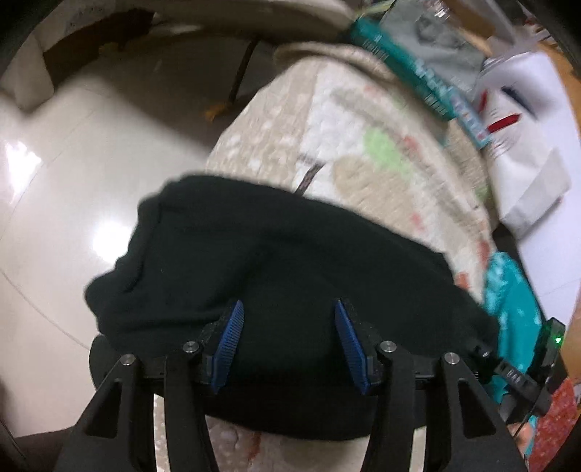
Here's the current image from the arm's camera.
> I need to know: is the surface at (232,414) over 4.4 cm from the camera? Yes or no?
yes
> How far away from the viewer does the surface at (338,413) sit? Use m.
0.111 m
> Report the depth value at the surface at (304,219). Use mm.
145 mm
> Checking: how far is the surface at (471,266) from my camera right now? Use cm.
32.7 cm
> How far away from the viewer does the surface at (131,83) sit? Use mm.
445 mm
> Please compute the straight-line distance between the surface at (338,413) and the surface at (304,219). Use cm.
13.1 cm
